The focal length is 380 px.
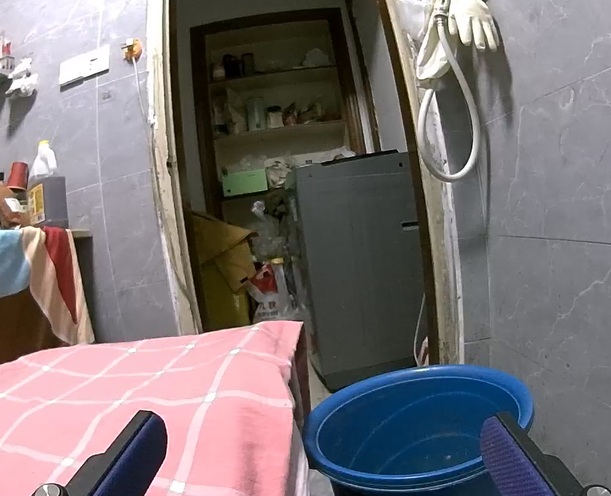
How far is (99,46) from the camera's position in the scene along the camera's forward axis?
34.92 inches

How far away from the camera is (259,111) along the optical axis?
219.2 cm

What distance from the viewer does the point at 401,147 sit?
1.674 m

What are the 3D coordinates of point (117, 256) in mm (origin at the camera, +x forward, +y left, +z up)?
(918, 498, -10)

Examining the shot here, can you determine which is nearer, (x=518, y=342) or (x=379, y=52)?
(x=518, y=342)

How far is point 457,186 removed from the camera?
95.4cm

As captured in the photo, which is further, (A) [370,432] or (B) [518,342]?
(B) [518,342]

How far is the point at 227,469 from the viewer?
0.232 meters

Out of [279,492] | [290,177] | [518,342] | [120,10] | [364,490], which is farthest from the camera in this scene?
[290,177]

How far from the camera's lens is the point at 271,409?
295 mm

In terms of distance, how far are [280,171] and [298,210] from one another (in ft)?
2.955

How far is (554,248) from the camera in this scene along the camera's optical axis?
658 millimetres

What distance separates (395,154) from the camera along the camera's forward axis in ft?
4.412

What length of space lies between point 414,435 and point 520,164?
628 mm

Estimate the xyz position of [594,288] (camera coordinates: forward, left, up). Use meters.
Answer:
(0.539, -0.528, -0.053)

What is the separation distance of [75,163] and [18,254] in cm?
42.5

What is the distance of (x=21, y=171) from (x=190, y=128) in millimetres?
1358

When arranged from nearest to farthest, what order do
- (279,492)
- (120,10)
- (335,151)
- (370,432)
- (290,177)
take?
(279,492) → (370,432) → (120,10) → (290,177) → (335,151)

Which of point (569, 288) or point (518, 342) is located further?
point (518, 342)

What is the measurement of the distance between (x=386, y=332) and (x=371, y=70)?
4.618ft

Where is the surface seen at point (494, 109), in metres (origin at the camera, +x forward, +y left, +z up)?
(0.801, -0.455, 0.356)

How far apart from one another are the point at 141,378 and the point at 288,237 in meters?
1.469

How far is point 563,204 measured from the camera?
0.613 meters
